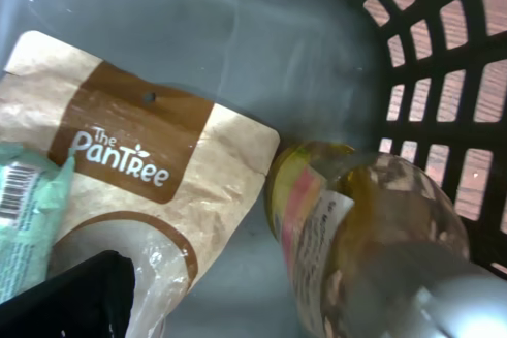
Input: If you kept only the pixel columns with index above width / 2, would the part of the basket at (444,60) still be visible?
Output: yes
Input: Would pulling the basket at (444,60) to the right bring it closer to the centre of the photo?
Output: no
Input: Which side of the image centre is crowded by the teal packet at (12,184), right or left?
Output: left
